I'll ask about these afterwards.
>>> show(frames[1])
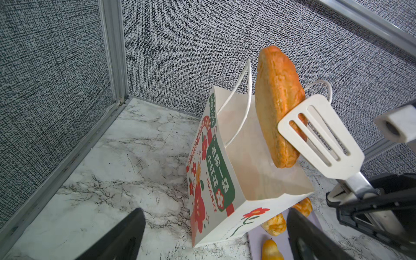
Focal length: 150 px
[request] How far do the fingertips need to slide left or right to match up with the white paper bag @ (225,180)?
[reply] The left/right displacement of the white paper bag @ (225,180) relative to the tool tip is 0.016 metres right.
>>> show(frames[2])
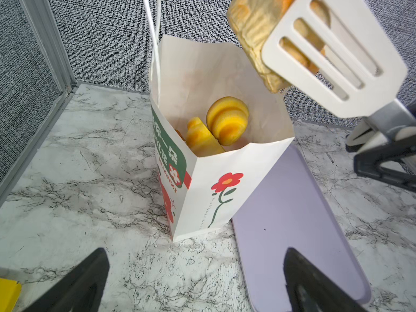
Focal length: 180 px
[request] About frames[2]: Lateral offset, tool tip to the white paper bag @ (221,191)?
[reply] The side offset from the fingertips to the white paper bag @ (221,191) works out to 0.035 metres right.
